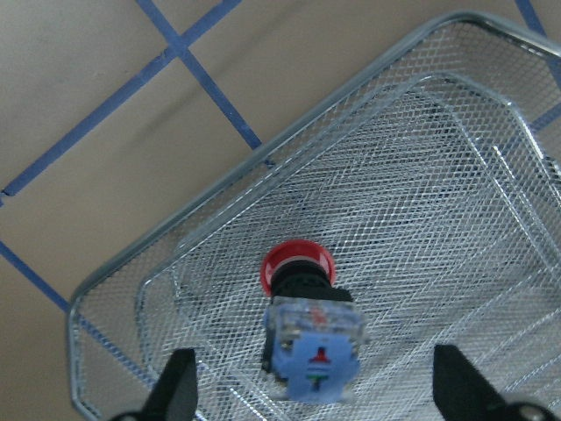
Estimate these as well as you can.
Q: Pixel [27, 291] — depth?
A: Approximately 378 millimetres
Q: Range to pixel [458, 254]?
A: Approximately 360 millimetres
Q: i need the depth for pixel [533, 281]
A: Approximately 370 millimetres
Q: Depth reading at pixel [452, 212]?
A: Approximately 352 millimetres
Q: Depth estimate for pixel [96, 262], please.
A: Approximately 371 millimetres
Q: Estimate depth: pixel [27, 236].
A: Approximately 361 millimetres
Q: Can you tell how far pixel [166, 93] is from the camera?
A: Approximately 328 millimetres
